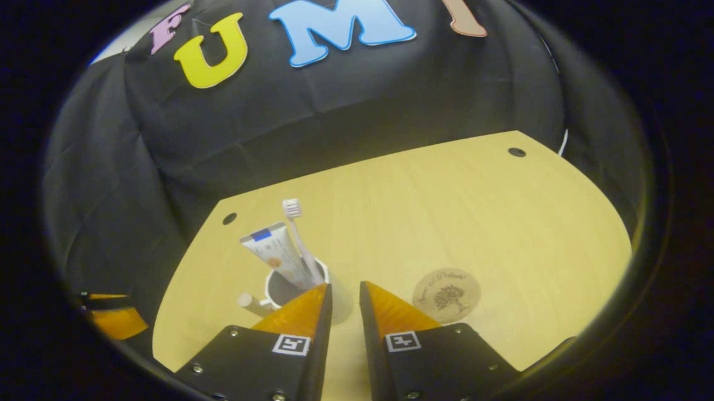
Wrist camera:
For the coaster at pixel <446, 294> and the cup at pixel <269, 284>, how much farther from the camera is the first (inches)? Just about 1.3 in.
I want to know how far the cup at pixel <269, 284> is from the coaster at pixel <446, 294>. Use inches. The distance is about 8.5 in.
Judging from the image, how far is point <449, 179> from point <466, 229> (inches)? About 6.4 in.
